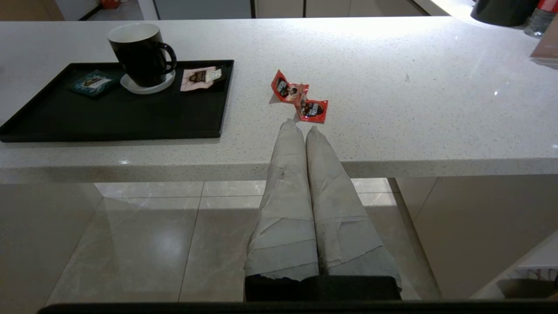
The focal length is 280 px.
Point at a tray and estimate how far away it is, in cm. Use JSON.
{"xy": [130, 115], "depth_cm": 48.1}
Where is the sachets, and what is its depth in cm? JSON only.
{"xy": [289, 87], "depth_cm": 52.8}
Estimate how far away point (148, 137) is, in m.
0.439
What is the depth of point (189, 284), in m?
1.202
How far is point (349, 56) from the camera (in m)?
0.633
